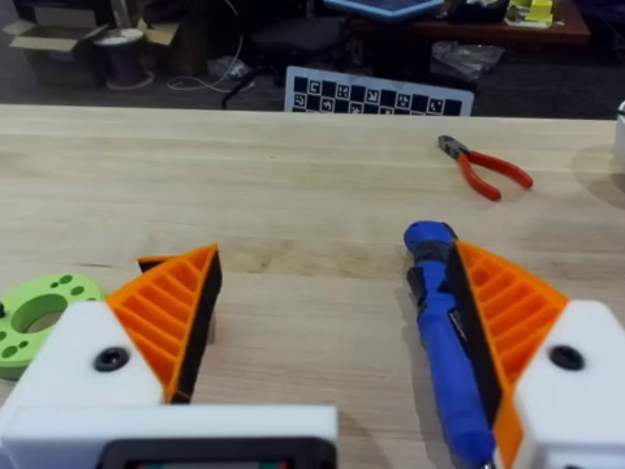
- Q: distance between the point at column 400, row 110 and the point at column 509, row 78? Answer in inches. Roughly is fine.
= 76
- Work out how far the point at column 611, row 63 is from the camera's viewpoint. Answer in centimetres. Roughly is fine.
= 324
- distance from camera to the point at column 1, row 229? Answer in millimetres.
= 470
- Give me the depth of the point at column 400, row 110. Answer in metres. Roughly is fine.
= 1.52
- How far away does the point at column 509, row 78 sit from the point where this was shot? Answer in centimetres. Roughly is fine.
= 305
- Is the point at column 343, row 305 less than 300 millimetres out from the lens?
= No.
